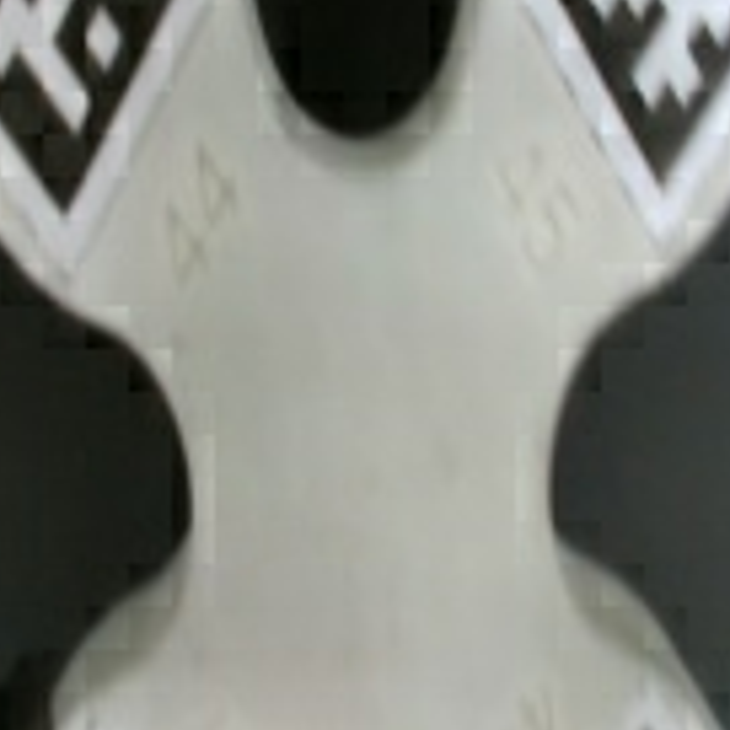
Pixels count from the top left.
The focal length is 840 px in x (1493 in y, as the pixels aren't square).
Q: What's the 3D distance the spot at pixel column 367, row 668 to the spot at pixel column 517, row 485?
A) 32 mm
B) 21 mm
A: B
Q: What's the range from the camera to the spot at pixel column 169, row 212?
A) 91 mm
B) 47 mm
A: A
Q: How far is the spot at pixel column 373, row 217 from where the picture was taken?
A) 92 mm
B) 22 mm
C) 11 mm
D) 45 mm
A: A
Q: From the viewpoint of this shot, is the spot at pixel column 136, row 126 under 200 mm away?
A) No
B) Yes
A: B
Q: Range to the spot at pixel column 367, row 668?
A) 208 mm
B) 432 mm
C) 49 mm
D) 101 mm
A: D
Q: Need depth of the spot at pixel column 577, row 8 from the camera.
A) 89 mm
B) 12 mm
C) 45 mm
D) 23 mm
A: A
Q: Please estimate how far the spot at pixel column 577, row 8 lies from the spot at pixel column 169, row 212.
A) 23 mm
B) 45 mm
A: B
